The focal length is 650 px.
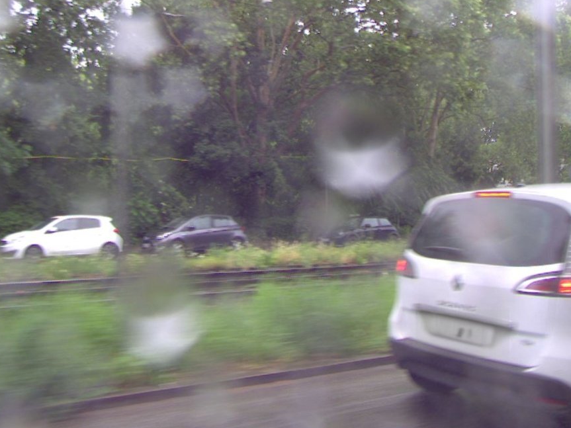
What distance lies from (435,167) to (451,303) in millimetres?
35782

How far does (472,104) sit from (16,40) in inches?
925

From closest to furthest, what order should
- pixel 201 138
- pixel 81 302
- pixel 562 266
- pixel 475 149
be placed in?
pixel 562 266, pixel 81 302, pixel 201 138, pixel 475 149

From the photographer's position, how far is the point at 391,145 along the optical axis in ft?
120

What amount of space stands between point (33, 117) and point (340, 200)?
1656cm

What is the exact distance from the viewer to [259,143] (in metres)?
33.7

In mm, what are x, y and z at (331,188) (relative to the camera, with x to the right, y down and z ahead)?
(2489, -1372, 35697)

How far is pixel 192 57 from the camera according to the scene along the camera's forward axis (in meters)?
29.8

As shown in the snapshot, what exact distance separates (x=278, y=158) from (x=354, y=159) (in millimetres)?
7580

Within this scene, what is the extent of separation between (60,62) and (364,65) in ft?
43.2

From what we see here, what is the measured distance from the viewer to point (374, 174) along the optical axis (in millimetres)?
36238

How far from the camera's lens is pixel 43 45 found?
87.6 feet

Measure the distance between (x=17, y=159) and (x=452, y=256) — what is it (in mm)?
22374

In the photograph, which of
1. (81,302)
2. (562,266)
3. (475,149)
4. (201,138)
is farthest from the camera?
(475,149)

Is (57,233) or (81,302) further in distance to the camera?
(57,233)

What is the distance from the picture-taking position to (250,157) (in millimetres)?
29753

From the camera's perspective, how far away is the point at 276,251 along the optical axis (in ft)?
53.6

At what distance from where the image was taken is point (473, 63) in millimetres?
32669

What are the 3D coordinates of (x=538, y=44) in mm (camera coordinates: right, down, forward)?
(3656, -2363, 9645)

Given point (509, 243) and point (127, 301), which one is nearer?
point (509, 243)

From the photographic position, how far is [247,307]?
683 centimetres

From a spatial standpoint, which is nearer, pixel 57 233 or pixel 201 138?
pixel 57 233

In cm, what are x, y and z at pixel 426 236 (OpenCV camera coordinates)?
(90, 14, 426)
